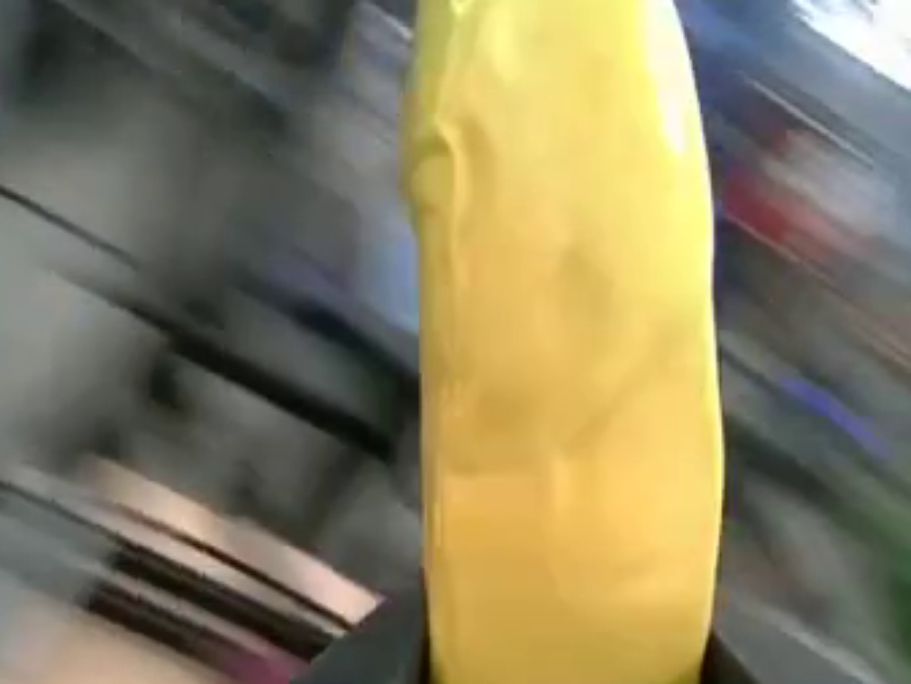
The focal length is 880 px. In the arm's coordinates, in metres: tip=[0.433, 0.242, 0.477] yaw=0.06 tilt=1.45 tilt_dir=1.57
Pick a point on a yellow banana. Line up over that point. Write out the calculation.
Yellow banana: pixel (563, 447)
Going straight down, the gripper lands: below the picture
Offset right in the picture ≈ -0.014 m
Offset up in the picture ≈ -0.014 m, ignoring height (the point only appears above the landing spot because of the viewpoint)
Picture right, in the arm's axes = (cos(yaw), sin(yaw)) = (cos(0.06), sin(0.06)) = (0.998, 0.060)
Picture up, in the arm's axes = (-sin(yaw), cos(yaw)) = (-0.060, 0.998)
Move = offset right · picture right + offset up · picture up = -0.014 · (0.998, 0.060) + (-0.014) · (-0.060, 0.998) = (-0.013, -0.015) m
Goal = tip + move = (0.433, 0.242) + (-0.013, -0.015) = (0.420, 0.227) m
Length of the move = √((-0.013)² + (-0.015)²) = 0.01985 m
Lined up before moving (within 0.02 m)? 0.01985 < 0.02, so yes
